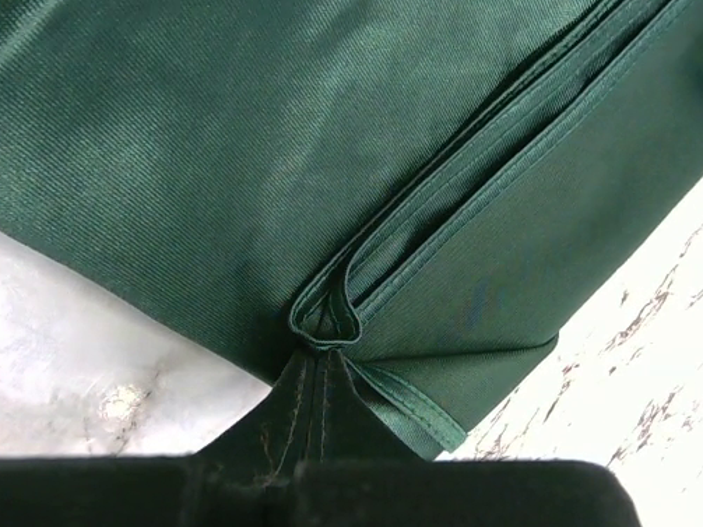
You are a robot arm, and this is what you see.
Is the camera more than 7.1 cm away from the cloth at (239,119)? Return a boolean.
true
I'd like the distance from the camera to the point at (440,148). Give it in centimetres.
14.0 cm
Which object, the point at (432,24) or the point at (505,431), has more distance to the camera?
the point at (505,431)
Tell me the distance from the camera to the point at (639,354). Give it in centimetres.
23.2 cm
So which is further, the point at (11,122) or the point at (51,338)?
the point at (51,338)
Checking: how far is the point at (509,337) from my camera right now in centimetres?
17.9 cm
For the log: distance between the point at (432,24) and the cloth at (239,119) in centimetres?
4.9 cm
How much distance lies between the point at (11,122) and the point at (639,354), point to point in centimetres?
23.6 cm
